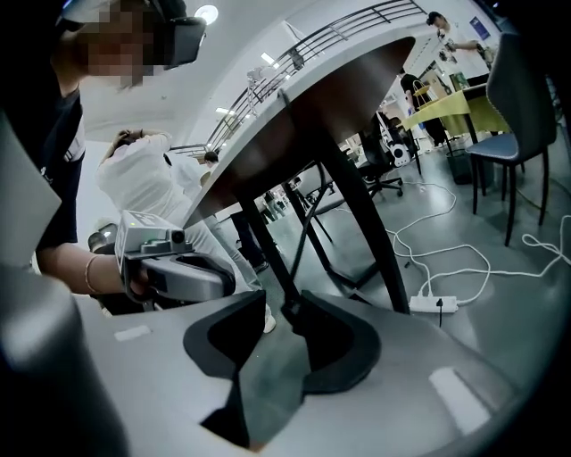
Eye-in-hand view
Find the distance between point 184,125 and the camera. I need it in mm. 3852 mm
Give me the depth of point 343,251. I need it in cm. 104.0 cm
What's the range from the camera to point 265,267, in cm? 154.9 cm
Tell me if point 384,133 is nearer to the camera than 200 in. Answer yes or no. yes
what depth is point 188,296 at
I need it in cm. 10.2 cm
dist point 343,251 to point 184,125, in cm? 659.6 cm
